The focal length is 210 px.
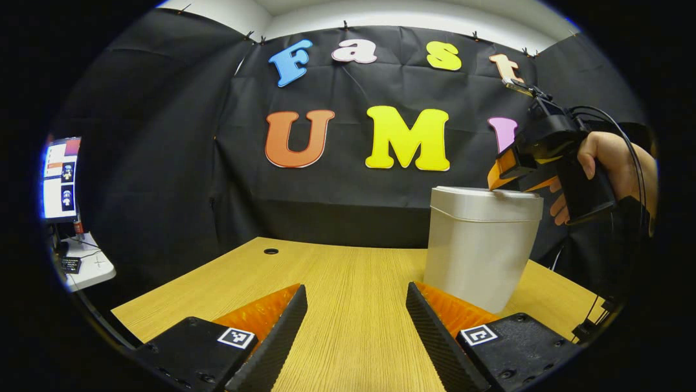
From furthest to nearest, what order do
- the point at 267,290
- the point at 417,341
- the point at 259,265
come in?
1. the point at 259,265
2. the point at 267,290
3. the point at 417,341

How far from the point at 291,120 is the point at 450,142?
2.418ft

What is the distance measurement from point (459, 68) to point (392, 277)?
4.093 feet

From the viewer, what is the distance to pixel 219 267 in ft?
1.605

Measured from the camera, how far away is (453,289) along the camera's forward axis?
0.294 m

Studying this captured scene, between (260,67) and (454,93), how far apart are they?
1071 millimetres

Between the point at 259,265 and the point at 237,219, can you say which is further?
the point at 237,219

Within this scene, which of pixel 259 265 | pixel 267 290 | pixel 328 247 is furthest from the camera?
pixel 328 247

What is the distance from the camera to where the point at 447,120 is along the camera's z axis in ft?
2.761

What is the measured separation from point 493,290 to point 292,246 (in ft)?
2.170

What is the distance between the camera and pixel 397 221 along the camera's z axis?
78.3 centimetres

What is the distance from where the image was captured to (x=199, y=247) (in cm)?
75.5

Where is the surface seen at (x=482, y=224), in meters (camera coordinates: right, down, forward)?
(0.212, 0.050, 0.275)

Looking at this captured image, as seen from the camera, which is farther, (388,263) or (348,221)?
(348,221)

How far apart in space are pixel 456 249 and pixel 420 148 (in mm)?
651

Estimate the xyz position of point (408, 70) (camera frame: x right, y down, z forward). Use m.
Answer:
(0.307, -0.751, 0.863)

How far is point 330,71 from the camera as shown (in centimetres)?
88.0

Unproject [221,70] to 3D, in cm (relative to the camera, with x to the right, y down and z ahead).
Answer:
(-71.2, -79.3, 78.4)

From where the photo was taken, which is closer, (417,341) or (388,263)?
(417,341)

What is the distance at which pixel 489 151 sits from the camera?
818 millimetres

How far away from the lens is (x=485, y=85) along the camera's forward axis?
0.823m

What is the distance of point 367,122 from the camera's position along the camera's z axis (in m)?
0.856

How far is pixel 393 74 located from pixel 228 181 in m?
1.005
